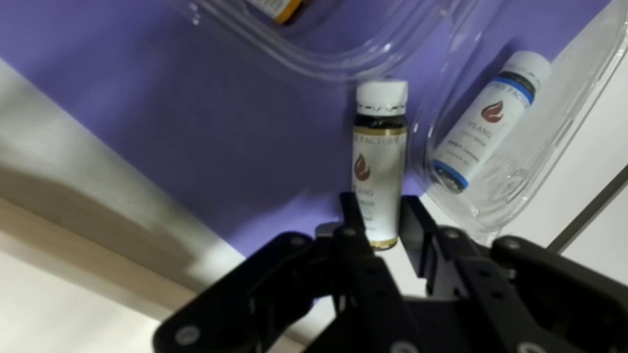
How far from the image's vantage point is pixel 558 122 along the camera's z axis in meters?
0.231

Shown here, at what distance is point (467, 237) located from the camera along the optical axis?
0.420ft

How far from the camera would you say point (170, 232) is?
0.152 meters

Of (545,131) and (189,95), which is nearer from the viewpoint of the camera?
(189,95)

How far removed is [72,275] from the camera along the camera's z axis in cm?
11.9

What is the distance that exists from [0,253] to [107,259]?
0.111 ft

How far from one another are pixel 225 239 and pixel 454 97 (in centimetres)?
13.7

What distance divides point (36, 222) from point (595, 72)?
0.307 meters

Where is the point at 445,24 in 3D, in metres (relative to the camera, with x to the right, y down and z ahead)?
(0.063, -0.074, 0.174)

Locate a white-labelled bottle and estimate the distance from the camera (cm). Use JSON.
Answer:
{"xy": [379, 152], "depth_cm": 15.2}

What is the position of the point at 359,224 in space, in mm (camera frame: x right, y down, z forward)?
(17, 18, 136)

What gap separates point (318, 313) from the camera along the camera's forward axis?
0.652 feet

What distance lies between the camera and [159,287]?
144 millimetres

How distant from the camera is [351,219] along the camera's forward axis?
141 mm

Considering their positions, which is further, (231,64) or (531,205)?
(531,205)

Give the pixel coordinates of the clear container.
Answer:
(319, 71)

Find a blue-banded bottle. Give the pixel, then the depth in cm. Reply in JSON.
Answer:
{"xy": [490, 120], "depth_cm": 17.7}

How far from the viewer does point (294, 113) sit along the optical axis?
0.157 meters

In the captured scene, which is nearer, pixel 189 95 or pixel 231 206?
pixel 189 95
